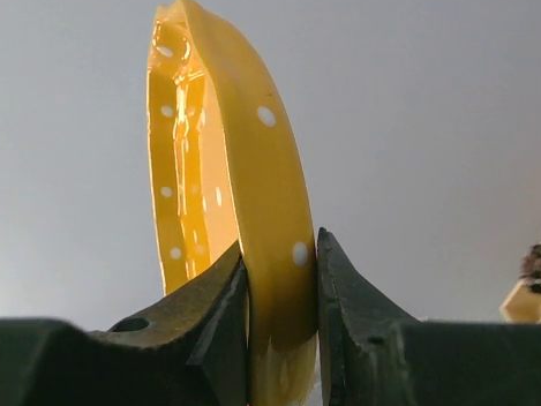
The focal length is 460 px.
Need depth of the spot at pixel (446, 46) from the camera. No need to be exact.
about 0.52 m
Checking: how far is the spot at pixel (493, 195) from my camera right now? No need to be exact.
about 0.64 m
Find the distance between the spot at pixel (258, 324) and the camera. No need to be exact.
about 0.12 m
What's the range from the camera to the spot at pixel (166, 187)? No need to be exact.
about 0.28 m
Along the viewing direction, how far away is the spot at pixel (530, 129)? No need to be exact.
about 0.57 m
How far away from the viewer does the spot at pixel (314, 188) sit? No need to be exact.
about 0.68 m
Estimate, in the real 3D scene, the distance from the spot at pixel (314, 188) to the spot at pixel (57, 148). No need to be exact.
about 0.38 m
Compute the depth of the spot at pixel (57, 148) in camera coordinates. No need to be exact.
about 0.68 m
